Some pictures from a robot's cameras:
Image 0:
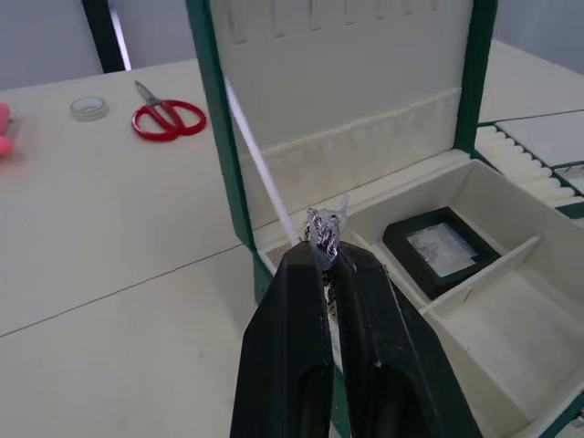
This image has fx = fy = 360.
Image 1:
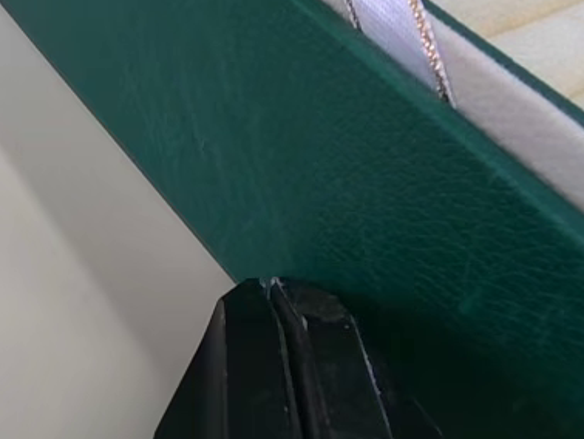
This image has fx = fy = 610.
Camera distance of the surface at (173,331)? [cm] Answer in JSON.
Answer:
{"answer_cm": 10.3}
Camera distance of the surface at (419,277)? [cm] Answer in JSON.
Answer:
{"answer_cm": 7.5}
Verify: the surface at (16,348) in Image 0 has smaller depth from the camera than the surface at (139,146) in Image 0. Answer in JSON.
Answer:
{"answer": true}
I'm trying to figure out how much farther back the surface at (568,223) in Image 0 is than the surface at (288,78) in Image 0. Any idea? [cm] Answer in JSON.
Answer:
{"answer_cm": 4.8}
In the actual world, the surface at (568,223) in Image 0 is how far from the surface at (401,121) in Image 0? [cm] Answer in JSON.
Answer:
{"answer_cm": 14.7}
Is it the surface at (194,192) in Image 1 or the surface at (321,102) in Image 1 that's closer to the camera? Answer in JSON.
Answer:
{"answer": "surface at (321,102) in Image 1"}
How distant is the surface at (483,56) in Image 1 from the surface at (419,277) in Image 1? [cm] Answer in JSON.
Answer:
{"answer_cm": 2.6}
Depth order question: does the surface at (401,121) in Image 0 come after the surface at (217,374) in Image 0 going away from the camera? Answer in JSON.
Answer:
{"answer": true}
